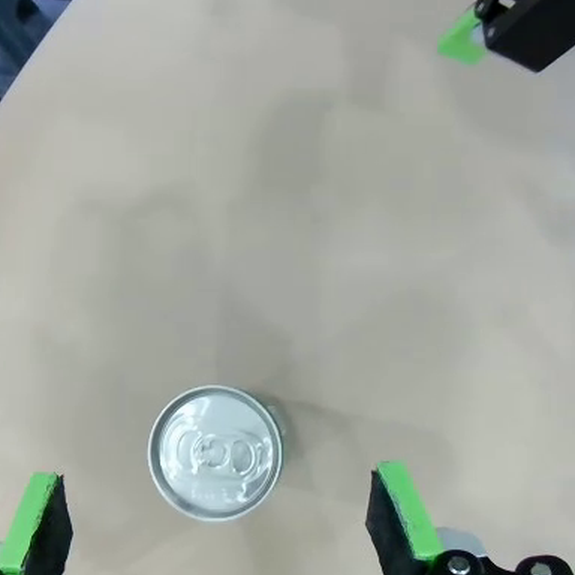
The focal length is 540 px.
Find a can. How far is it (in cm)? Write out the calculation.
Pixel: (216, 452)
Opposite edges: (215, 385), (215, 520)
Size in the image = 520 - 385 = 135 px
Physical size ≈ 5.3 cm
Distance = focal length × physical size / size in the image = 540 × 5.3 / 135 = 21.2 cm
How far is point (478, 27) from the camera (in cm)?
19.3
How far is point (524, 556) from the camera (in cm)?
28.7
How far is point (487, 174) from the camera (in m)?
0.326
